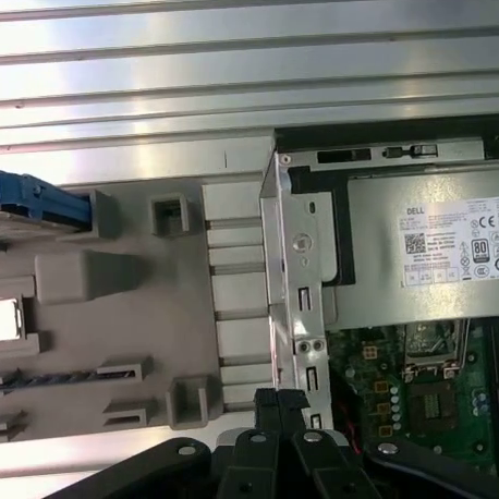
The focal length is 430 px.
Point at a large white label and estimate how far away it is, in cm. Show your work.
Pixel: (490, 238)
Edges: (469, 199), (476, 279)
Apparent size = sqrt((476 - 469)**2 + (279 - 199)**2) = 80 px
Physical size ~ 4.2 cm
Distance from the camera = focal length * physical size / apparent size = 430 * 4.2 / 80 = 22.6 cm
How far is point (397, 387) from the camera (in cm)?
35.8
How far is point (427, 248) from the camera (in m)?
0.222
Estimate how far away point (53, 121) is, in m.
0.379
